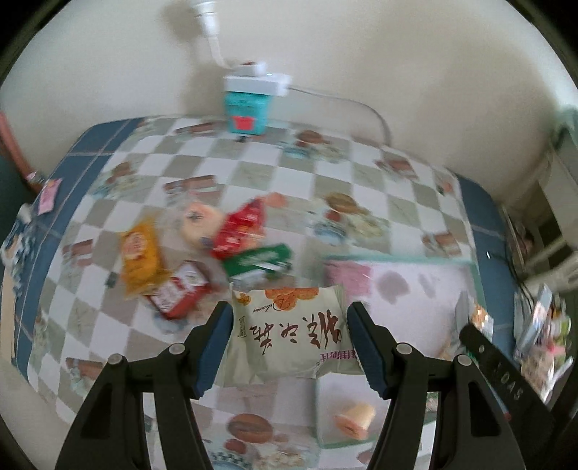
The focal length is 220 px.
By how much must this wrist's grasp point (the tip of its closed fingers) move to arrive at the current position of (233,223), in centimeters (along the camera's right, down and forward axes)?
(-5.9, -6.2, 10.5)

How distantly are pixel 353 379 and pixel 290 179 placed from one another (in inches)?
12.04

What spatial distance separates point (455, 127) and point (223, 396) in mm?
644

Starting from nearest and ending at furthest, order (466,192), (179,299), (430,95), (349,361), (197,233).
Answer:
(349,361) < (179,299) < (197,233) < (430,95) < (466,192)

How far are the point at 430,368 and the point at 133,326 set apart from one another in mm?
307

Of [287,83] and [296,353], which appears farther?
[287,83]

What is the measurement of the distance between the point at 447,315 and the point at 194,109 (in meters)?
0.654

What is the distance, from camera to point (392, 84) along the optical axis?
307mm

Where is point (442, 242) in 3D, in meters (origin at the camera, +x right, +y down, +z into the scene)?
(0.278, -0.011, 0.329)

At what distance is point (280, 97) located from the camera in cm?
38.2

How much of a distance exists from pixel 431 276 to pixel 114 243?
1.650 ft

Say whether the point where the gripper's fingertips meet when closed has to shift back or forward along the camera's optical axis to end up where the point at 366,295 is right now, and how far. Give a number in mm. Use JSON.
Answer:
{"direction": "forward", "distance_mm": 103}

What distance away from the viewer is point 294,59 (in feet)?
0.986

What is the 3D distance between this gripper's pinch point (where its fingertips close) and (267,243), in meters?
0.172

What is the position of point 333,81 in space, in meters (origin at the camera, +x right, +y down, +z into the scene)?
(0.088, -0.321, 0.333)

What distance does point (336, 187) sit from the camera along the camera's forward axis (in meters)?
0.354

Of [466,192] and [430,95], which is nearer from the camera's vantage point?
[430,95]

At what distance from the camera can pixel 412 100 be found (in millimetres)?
323

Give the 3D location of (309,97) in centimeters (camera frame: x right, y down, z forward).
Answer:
(4.3, -30.7, 37.4)

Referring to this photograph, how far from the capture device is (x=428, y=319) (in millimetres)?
264

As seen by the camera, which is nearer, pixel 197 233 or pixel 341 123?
pixel 197 233

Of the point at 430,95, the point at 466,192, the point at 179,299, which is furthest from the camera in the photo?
the point at 466,192

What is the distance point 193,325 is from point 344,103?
1.543 ft

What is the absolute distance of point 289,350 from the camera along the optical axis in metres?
0.106

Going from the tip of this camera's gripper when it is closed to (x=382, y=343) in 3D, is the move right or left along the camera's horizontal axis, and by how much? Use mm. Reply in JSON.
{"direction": "right", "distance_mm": 37}

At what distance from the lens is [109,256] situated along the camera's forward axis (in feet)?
0.851

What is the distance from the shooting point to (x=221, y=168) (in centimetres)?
35.2
